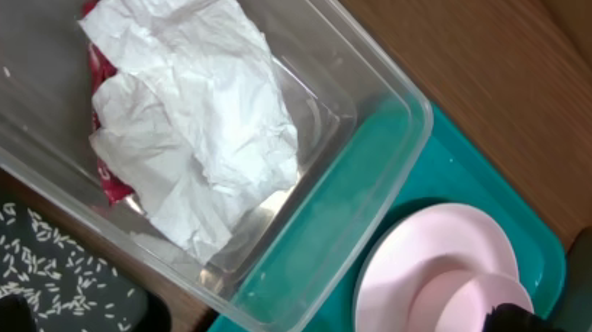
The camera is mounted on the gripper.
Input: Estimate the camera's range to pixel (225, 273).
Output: 0.367 metres.
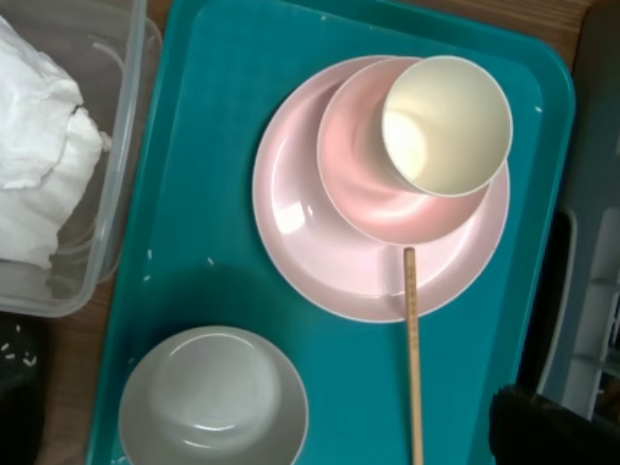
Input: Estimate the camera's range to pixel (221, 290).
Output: 0.335 metres.
